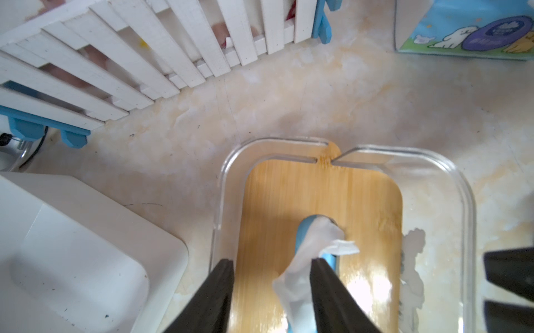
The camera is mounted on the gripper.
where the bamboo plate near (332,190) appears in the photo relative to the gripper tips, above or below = above
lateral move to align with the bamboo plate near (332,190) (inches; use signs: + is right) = +1.7
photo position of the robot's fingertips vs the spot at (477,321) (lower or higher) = higher
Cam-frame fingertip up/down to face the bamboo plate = up
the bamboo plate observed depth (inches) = 5.0
